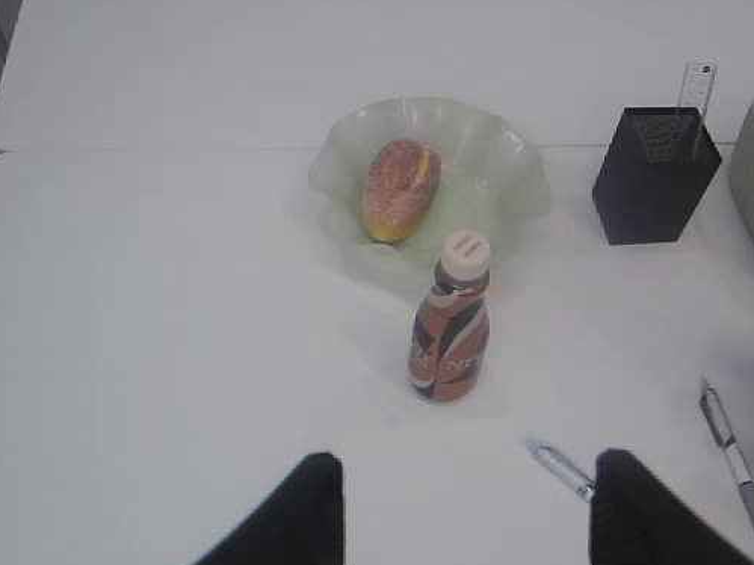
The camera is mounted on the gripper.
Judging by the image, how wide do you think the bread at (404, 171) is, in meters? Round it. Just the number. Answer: 0.06
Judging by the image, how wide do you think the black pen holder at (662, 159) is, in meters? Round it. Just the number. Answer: 0.09
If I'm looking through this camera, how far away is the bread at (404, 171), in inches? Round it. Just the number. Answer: 26
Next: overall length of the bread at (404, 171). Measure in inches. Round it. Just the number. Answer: 4
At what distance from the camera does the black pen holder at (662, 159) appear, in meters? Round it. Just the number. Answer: 0.65
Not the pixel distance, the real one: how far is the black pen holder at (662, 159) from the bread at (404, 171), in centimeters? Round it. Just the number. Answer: 23
